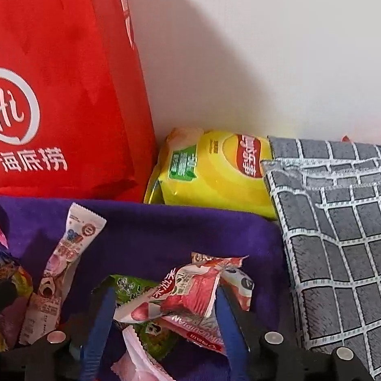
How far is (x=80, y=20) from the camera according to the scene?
0.12 m

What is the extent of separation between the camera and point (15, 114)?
6.81 inches

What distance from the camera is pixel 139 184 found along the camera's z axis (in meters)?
0.24

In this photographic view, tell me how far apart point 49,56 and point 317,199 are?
10.51 inches

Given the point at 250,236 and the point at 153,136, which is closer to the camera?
the point at 250,236

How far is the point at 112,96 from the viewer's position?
0.17m

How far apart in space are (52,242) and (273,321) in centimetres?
23.4

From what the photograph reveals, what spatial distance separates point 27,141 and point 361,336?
1.120ft

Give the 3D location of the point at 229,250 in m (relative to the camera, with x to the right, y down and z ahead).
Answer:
(0.036, 0.055, 0.223)

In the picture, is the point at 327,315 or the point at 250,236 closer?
the point at 327,315

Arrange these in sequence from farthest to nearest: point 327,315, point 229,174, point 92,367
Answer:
1. point 229,174
2. point 327,315
3. point 92,367

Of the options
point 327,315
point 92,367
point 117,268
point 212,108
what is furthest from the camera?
point 212,108

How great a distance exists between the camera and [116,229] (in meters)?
0.24

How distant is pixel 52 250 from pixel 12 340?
0.11 metres

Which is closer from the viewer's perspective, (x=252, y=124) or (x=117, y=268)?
(x=117, y=268)

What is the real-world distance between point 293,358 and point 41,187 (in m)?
0.27

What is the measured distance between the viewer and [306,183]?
0.793 ft

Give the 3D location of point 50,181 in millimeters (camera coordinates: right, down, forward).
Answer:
(-145, -14, 233)

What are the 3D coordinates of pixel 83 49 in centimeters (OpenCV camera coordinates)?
(-6.6, -9.6, 13.5)

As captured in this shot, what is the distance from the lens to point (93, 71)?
0.15 metres

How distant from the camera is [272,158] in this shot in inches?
10.20

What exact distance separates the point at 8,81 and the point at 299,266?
26.9 cm

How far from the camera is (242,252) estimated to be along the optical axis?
8.44 inches
